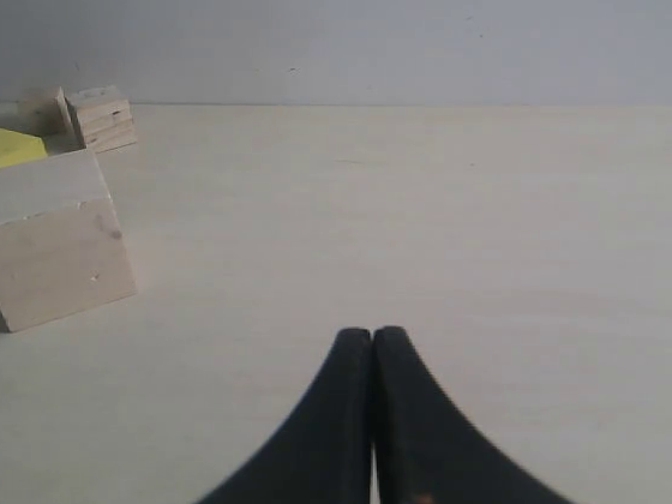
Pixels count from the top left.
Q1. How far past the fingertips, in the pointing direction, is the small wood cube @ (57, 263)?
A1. 0.241 m forward.

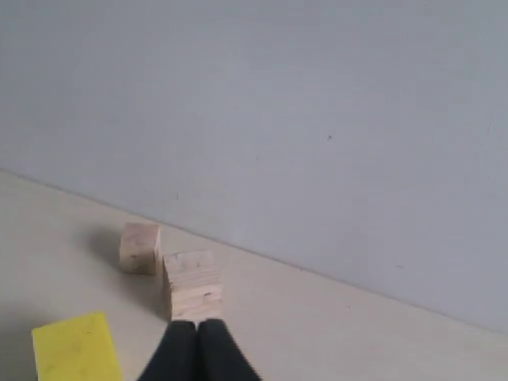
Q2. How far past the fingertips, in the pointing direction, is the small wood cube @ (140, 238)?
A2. 0.385 m forward.

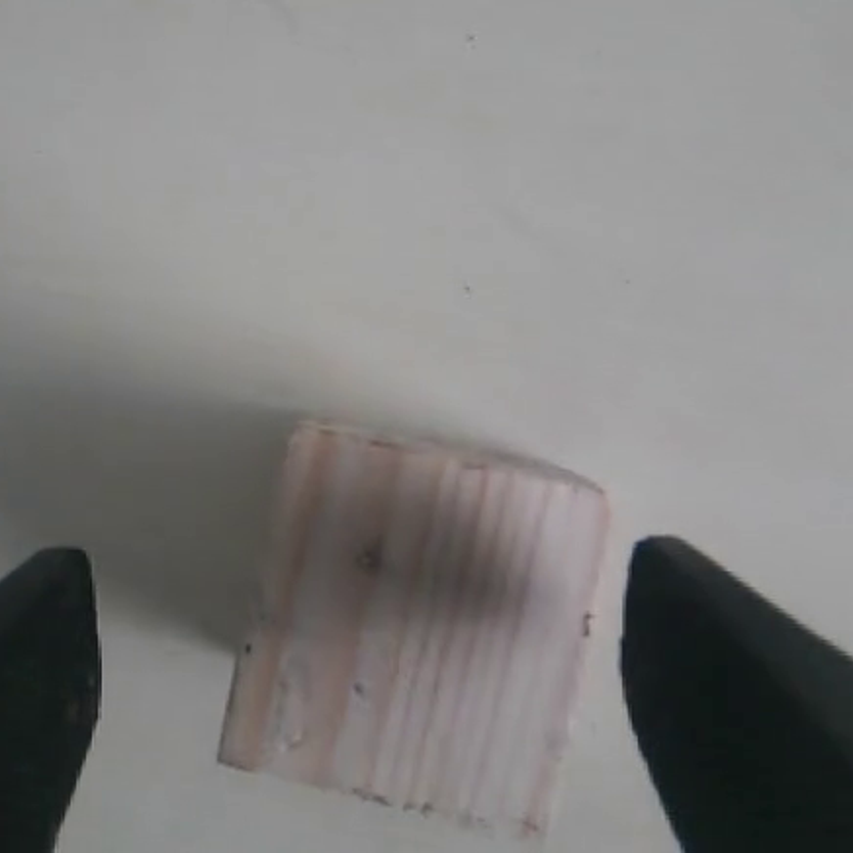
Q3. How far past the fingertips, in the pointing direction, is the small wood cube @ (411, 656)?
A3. 0.012 m forward.

